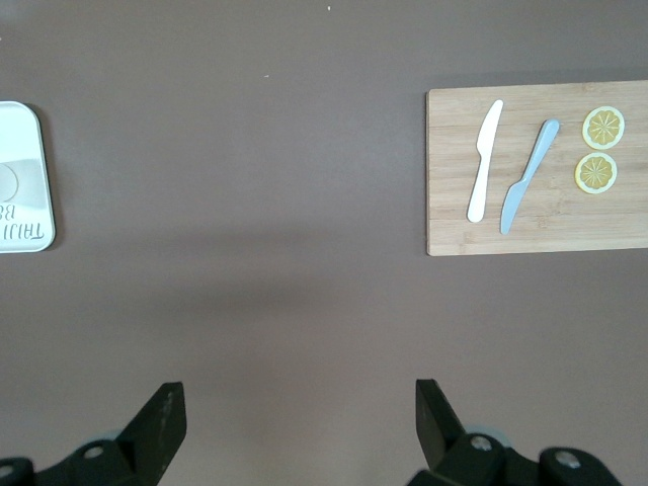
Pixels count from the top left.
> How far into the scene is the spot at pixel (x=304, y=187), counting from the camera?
22.9 inches
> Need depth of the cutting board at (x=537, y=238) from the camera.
22.6 inches
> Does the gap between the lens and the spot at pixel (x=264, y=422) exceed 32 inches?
no
